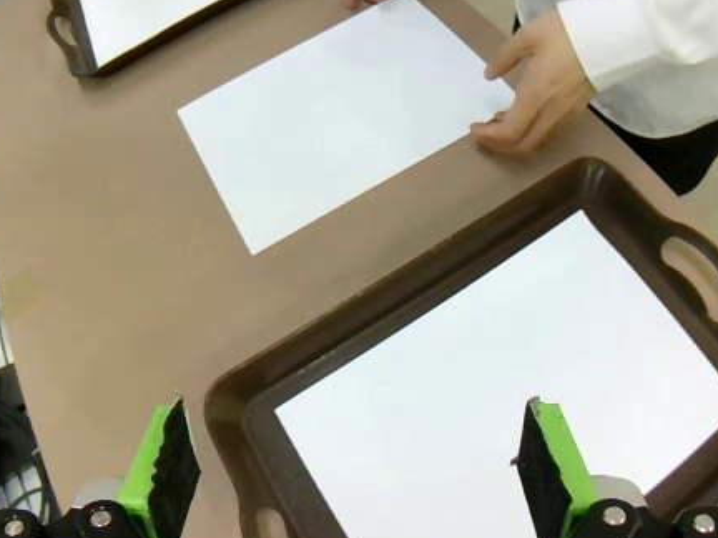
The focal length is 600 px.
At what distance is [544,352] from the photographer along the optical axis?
43.6cm

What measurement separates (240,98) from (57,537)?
1.852 feet

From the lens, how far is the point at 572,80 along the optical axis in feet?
1.418

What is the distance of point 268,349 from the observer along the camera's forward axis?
446 mm

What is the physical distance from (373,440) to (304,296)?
13.5 cm

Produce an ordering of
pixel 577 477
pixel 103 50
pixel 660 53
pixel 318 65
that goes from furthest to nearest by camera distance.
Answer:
pixel 103 50
pixel 318 65
pixel 660 53
pixel 577 477

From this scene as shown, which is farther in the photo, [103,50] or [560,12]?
[103,50]

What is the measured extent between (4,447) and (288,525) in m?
0.431

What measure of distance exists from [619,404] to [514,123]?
23.7 cm

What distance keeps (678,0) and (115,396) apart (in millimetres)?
560

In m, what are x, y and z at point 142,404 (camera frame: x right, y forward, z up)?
(-0.182, 0.476, -0.116)

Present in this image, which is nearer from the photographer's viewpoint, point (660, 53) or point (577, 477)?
point (577, 477)

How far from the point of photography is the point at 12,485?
0.599m

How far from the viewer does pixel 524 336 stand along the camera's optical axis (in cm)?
44.4

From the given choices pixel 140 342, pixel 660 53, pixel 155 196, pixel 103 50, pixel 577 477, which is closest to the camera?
pixel 577 477

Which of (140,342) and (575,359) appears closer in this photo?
(575,359)

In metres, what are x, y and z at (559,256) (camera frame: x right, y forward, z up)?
(0.162, 0.466, 0.009)

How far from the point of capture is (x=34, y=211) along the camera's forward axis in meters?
0.587

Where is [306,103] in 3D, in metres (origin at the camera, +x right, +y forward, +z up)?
(-0.053, 0.584, 0.166)

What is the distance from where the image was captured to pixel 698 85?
564mm

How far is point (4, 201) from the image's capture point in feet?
1.977

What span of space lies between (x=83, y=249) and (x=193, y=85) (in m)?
0.217

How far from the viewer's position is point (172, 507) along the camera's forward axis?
0.381ft
